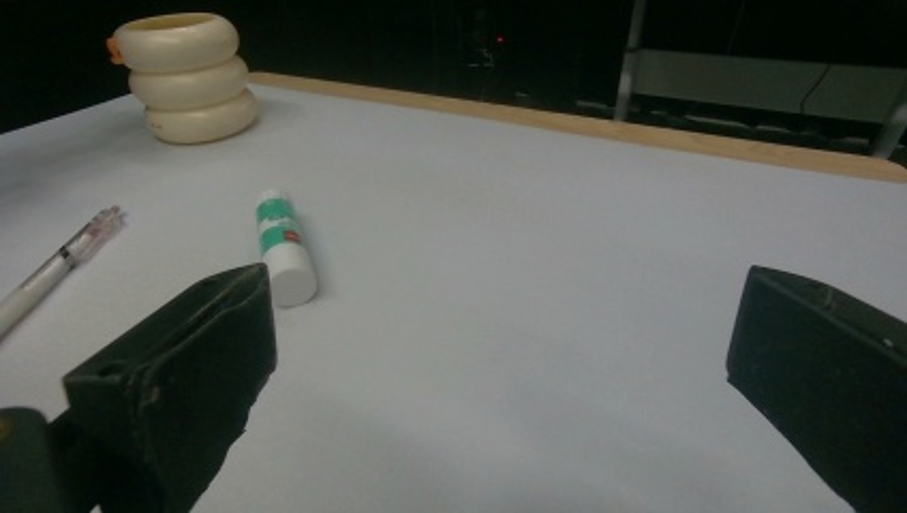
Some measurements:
Before the grasp: does the glue stick fit within a 1.2cm grip aperture? Write 1 for yes and 0 for no.
Answer:
0
Depth reading at the glue stick in cm?
Answer:
25.2
Depth comparison between the cup and the pen: which is farther?
Answer:
cup
